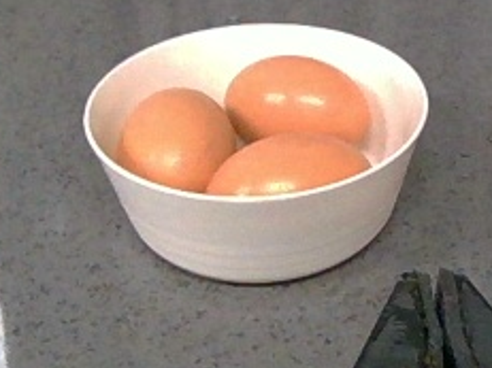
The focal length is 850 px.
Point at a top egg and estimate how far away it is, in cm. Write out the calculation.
Position in the image: (284, 92)
Endpoints: (226, 97), (367, 100)
Apparent size = √((367 − 226)² + (100 − 97)²) = 141 px
Physical size ≈ 5.3 cm
Distance = focal length × physical size / apparent size = 850 × 5.3 / 141 = 32.0 cm
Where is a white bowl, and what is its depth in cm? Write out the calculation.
Position in the image: (280, 237)
Endpoints: (96, 153), (412, 153)
Apparent size = 412 − 96 = 316 px
Physical size ≈ 10.4 cm
Distance = focal length × physical size / apparent size = 850 × 10.4 / 316 = 28.0 cm
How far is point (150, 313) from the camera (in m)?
0.273
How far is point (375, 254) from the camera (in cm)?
29.7
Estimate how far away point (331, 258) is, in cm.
28.0
